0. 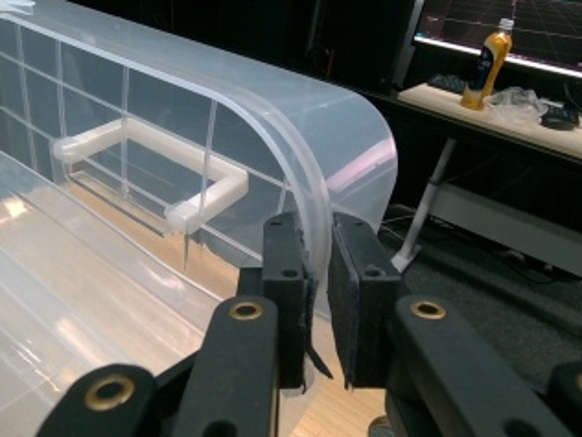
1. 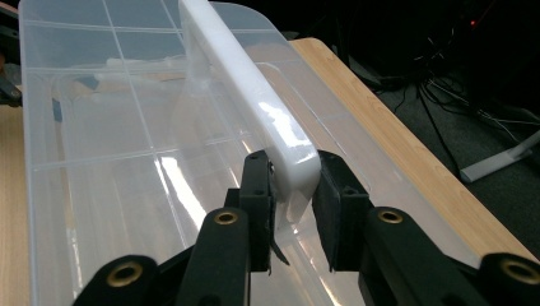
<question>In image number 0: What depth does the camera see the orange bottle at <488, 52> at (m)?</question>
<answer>Its depth is about 1.01 m.</answer>
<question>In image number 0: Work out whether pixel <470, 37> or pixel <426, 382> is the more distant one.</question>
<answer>pixel <470, 37></answer>
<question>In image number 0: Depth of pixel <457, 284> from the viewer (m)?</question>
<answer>1.64 m or so.</answer>
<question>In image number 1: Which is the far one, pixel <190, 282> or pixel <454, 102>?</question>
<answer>It's pixel <454, 102>.</answer>
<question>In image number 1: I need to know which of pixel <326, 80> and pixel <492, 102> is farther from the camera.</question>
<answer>Pixel <492, 102> is farther.</answer>
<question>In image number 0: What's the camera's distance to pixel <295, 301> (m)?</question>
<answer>Pixel <295, 301> sits about 0.08 m away.</answer>
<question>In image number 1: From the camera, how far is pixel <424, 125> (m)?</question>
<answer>Estimated at 1.46 m.</answer>
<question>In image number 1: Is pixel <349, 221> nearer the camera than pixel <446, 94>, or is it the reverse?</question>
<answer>Closer: pixel <349, 221></answer>
